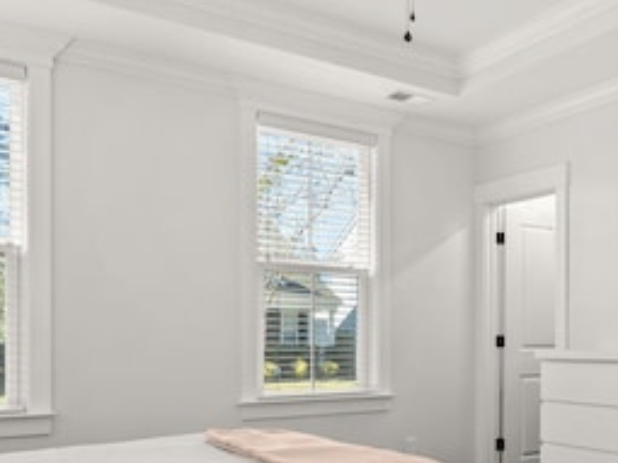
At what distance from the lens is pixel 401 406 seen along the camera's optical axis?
16.1 ft

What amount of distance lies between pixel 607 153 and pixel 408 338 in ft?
5.57

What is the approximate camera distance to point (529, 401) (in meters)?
5.23

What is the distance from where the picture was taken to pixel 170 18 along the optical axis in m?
3.96

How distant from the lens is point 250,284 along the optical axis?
457 cm

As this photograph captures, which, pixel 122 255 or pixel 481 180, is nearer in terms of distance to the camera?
pixel 122 255

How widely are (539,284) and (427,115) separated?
1.42m

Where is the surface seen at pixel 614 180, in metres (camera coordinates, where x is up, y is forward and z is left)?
(0.31, 4.27, -1.73)

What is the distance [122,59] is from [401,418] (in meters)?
2.52

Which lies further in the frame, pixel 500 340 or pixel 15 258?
pixel 500 340

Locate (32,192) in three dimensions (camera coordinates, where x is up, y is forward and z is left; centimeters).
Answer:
(15, 415, 124)

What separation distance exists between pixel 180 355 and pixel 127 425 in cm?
44

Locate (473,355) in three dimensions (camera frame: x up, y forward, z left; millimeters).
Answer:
(-837, 5209, -1117)

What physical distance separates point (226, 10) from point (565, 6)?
1609mm

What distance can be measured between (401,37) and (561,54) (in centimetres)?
89

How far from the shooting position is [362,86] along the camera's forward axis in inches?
182

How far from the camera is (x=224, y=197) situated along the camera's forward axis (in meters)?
4.58

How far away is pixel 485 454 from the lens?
16.5ft

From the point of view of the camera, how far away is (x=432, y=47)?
14.7 feet

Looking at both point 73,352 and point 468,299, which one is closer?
point 73,352

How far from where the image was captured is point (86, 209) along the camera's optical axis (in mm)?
4244
